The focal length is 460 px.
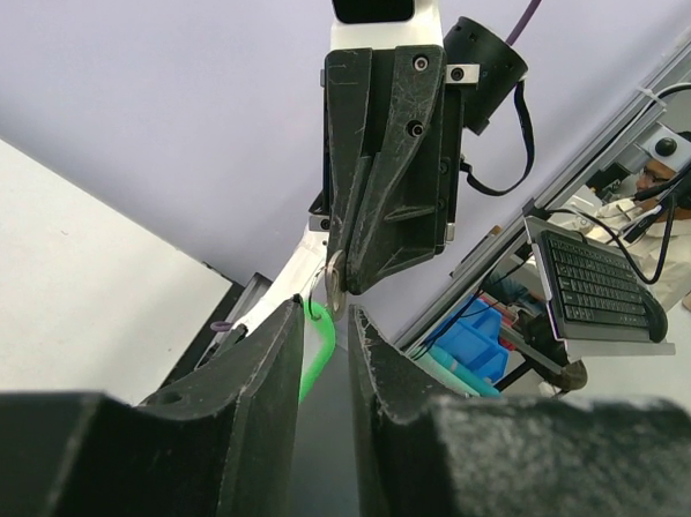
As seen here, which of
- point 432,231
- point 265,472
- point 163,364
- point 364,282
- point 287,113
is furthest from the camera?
point 287,113

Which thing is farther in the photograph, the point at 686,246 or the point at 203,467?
the point at 686,246

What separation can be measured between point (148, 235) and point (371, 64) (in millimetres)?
659

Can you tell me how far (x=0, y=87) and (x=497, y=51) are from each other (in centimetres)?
80.9

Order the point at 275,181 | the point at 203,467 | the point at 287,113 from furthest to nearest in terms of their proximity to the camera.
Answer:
1. the point at 275,181
2. the point at 287,113
3. the point at 203,467

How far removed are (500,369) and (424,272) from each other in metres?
0.416

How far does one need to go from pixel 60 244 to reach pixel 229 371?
692 mm

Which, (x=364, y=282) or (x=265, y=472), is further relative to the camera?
(x=364, y=282)

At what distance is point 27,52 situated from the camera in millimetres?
690

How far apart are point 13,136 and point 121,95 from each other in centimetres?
23.0

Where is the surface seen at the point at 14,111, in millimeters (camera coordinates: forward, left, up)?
(739, 551, 245)

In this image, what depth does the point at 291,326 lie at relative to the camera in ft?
0.395

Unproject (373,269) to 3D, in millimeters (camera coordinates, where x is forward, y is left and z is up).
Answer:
(185, -11, -4)

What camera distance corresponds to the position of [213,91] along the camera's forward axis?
0.686 metres

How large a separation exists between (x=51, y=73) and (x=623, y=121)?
0.838 m

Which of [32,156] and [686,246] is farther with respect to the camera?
[686,246]

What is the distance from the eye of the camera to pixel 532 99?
0.613 m

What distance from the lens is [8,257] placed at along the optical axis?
1.936ft

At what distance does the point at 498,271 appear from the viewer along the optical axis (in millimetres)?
775

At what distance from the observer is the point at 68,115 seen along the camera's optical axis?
0.732 metres

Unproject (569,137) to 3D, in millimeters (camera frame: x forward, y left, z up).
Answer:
(630, -310, 167)

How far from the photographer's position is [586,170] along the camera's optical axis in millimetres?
623

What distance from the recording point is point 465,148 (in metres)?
0.666
